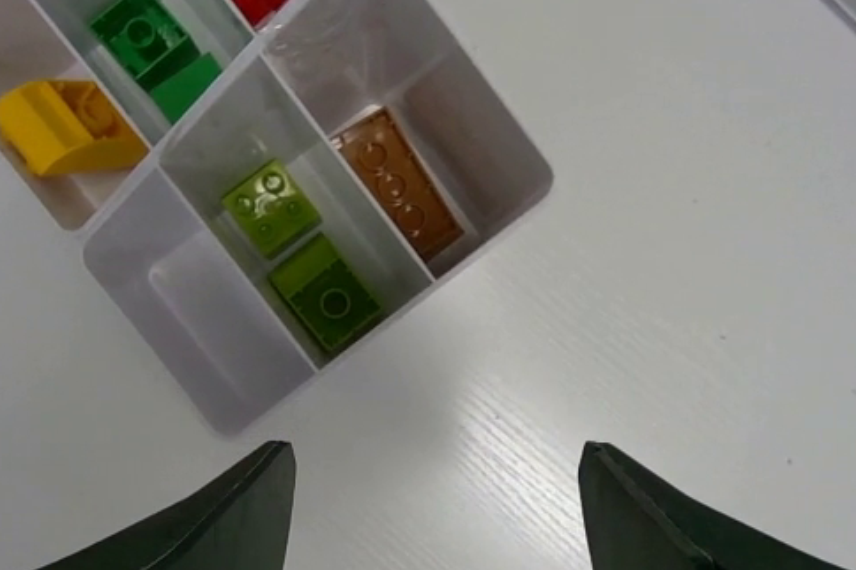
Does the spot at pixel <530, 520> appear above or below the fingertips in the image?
below
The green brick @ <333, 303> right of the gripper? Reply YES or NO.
NO
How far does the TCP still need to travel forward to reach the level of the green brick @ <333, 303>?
approx. 14.2 cm
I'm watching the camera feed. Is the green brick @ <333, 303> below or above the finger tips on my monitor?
above
